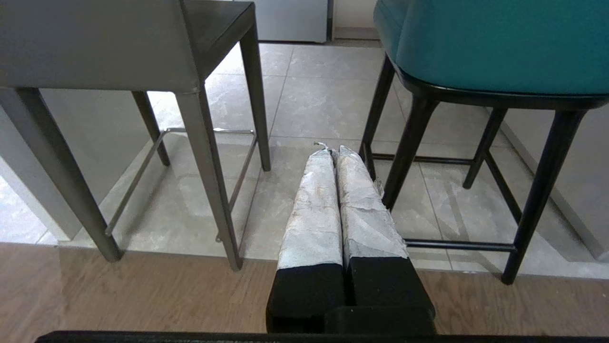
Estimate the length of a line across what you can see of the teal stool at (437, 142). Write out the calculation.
Actual size ≈ 52.2 cm
Edges: (361, 142), (571, 142)
Apparent size = 571 - 361 = 210 px
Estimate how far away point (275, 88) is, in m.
1.683
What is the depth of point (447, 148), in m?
1.277
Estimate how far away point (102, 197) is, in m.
1.043
